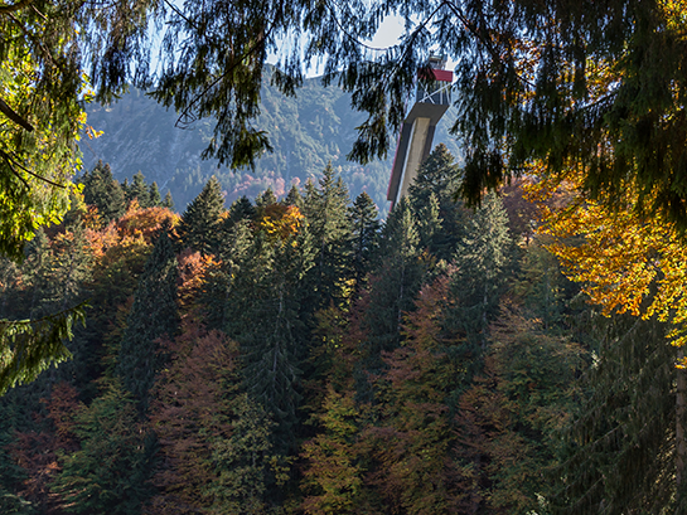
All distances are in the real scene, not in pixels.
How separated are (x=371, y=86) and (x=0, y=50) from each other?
2895 millimetres

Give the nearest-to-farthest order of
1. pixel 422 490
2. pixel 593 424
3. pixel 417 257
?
pixel 593 424
pixel 422 490
pixel 417 257

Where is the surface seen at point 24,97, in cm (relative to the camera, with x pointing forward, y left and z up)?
(539, 272, 136)

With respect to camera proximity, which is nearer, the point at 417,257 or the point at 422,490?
the point at 422,490

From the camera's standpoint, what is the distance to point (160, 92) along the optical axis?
15.6 feet

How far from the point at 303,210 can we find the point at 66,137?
3120cm

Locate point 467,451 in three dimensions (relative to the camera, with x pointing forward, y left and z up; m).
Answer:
(21.03, -3.67, -5.78)

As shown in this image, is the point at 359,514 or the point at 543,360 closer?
the point at 543,360

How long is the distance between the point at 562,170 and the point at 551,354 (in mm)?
14704

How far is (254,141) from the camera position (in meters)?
4.90

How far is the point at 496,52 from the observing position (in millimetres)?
4252

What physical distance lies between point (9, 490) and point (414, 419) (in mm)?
19320

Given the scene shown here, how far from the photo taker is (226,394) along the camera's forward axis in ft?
86.0

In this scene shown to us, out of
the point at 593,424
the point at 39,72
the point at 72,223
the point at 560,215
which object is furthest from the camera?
the point at 72,223

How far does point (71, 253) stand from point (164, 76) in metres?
30.0

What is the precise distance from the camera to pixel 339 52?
15.2 feet

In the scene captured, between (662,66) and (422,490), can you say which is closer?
(662,66)

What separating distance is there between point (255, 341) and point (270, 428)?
11.2 ft

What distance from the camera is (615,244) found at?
9010 mm

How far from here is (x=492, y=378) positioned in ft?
67.8

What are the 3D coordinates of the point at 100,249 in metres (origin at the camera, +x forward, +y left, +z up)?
(37.21, 13.91, 0.47)

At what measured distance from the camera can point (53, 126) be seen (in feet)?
16.8

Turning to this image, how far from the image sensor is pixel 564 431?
49.0 feet
